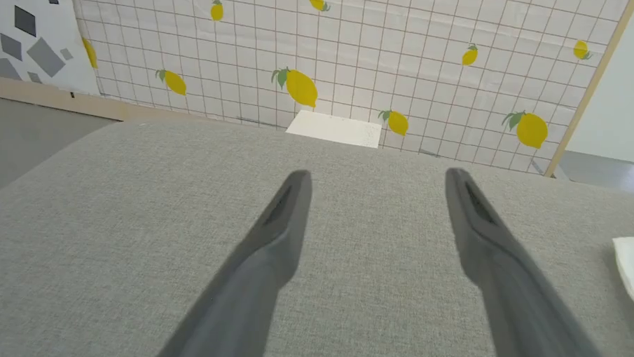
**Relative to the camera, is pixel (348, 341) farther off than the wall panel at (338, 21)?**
No.

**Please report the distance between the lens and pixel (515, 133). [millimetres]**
816 millimetres.

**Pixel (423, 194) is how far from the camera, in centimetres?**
31.1 centimetres.

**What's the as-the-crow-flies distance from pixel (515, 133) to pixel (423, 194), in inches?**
26.1 inches.

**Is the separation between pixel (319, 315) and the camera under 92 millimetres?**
No.

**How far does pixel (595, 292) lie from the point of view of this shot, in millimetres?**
223 millimetres.

